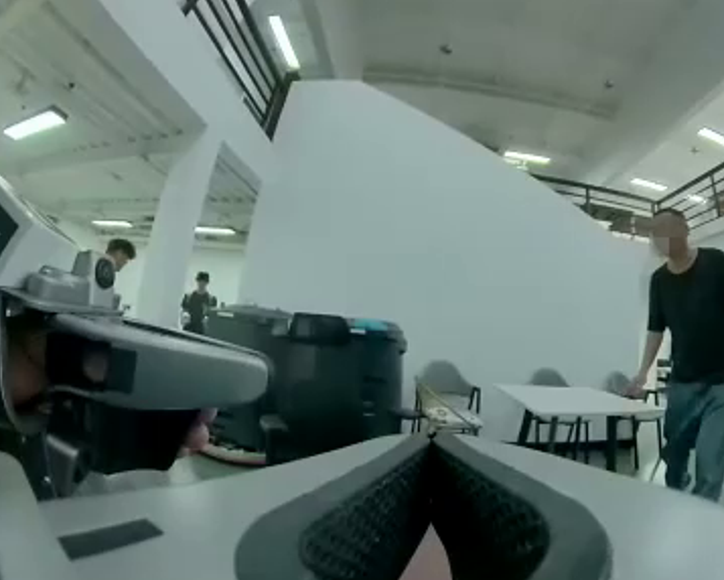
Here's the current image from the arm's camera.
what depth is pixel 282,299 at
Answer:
Approximately 2.68 m
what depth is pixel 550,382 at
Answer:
Approximately 2.24 m
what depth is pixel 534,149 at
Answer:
Approximately 6.13 m
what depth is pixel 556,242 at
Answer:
Approximately 2.39 m
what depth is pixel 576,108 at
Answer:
Approximately 4.47 m
